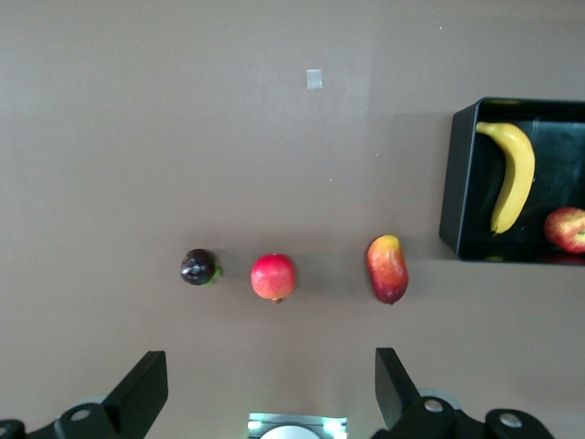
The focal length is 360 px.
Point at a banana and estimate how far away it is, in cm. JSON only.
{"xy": [506, 134], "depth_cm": 56.8}
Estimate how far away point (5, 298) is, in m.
0.671
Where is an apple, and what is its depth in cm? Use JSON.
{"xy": [565, 223], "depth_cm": 57.9}
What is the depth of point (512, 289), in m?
0.653
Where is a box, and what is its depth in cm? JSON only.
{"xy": [553, 123], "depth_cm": 59.3}
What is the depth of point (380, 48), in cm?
56.8
